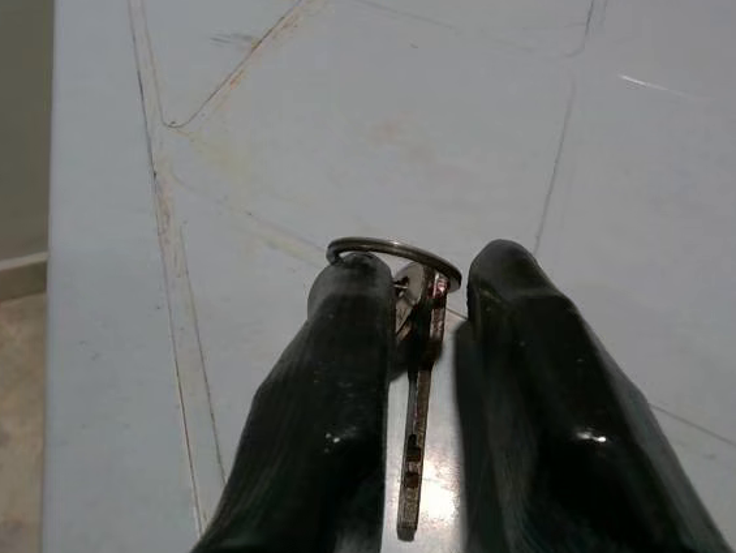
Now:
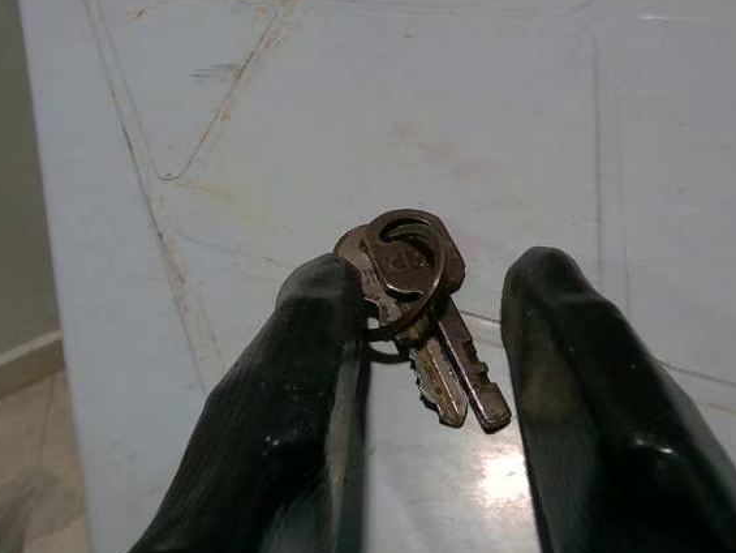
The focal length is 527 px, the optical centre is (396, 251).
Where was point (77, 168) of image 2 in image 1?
[88, 99]
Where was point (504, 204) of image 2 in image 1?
[463, 208]
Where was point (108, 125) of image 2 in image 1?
[124, 66]
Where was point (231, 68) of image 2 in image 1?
[248, 39]
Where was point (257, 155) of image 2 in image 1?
[256, 122]
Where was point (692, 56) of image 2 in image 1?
[651, 118]
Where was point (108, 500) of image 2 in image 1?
[68, 386]
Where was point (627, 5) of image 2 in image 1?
[609, 63]
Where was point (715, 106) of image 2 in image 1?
[660, 164]
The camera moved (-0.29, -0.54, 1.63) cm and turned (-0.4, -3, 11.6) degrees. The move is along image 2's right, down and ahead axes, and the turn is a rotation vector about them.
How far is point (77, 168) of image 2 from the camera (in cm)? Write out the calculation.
In image 1: (88, 99)
Lens distortion: small
Corrected for the turn = (88, 99) rotated by (0.4, 3, -11.6) degrees = (100, 160)
Disparity in x = 100 - 77 = 23 px
Pixels from centre = 100 - 396 = -296 px
Depth = (focal length * move right - pixels from centre * move ahead) / disparity = (527 * (-0.29) - (-296) * 1.63) / 23 = (-152.83 - (-482.48)) / 23 = 329.65 / 23 = 14.3 cm
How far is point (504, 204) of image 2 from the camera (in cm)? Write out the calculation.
In image 1: (463, 208)
Lens distortion: small
Corrected for the turn = (463, 208) rotated by (0.4, 3, -11.6) degrees = (481, 188)
Disparity in x = 481 - 504 = -23 px
Pixels from centre = 481 - 396 = 85 px
Depth = (focal length * move right - pixels from centre * move ahead) / disparity = (527 * (-0.29) - 85 * 1.63) / (-23) = (-152.83 - 138.55) / (-23) = -291.38 / (-23) = 12.7 cm
